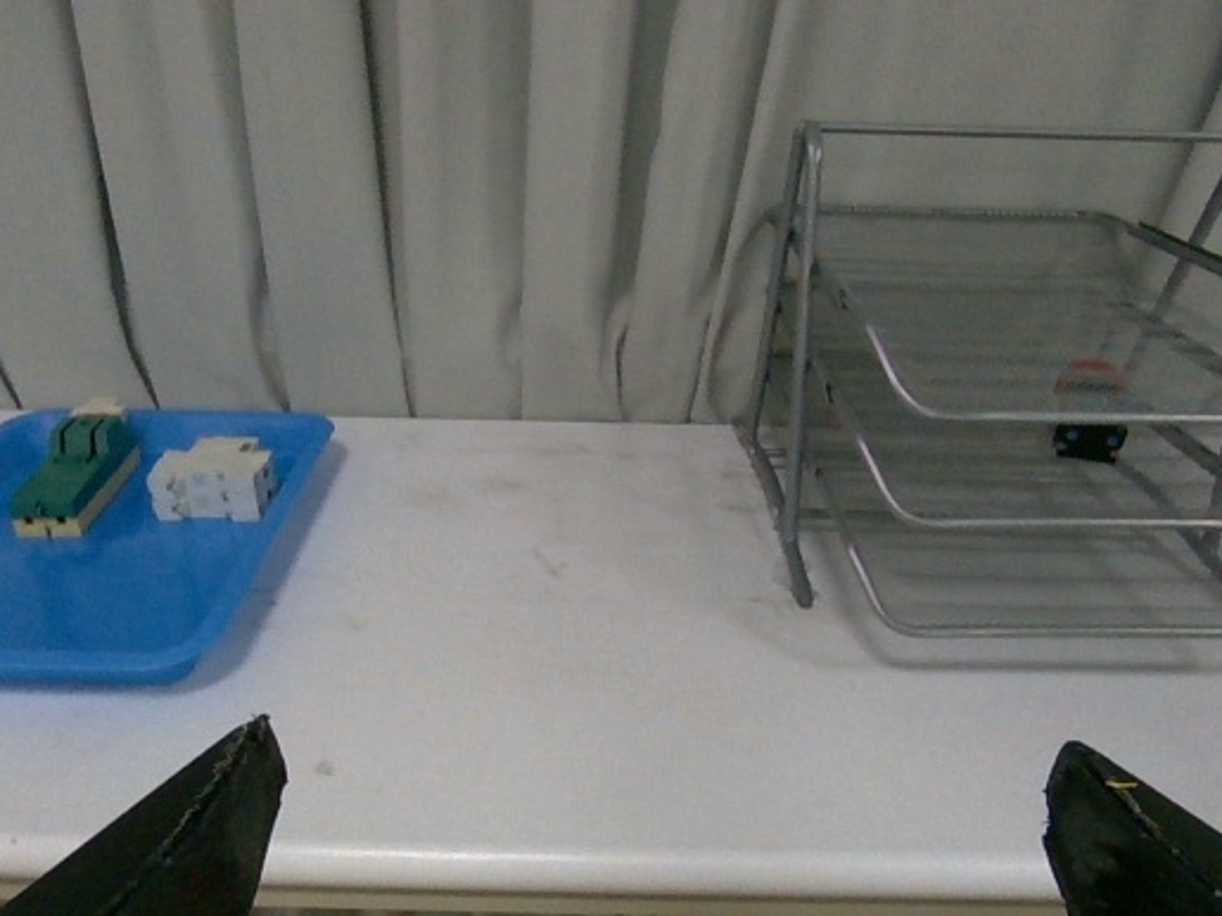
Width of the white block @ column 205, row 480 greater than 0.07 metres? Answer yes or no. Yes
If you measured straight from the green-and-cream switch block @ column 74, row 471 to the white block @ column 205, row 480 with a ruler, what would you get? 0.098 metres
